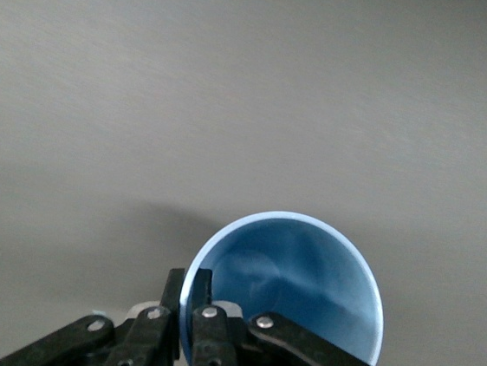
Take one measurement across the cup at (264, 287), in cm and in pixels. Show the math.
True span: about 7.9 cm
Opposite edges: (182, 286), (378, 289)
Span in the image = sqrt((378 - 182)^2 + (289 - 286)^2) = 196 px
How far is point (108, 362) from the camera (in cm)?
7.9
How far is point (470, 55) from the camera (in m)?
0.232
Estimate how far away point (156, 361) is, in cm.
8.6
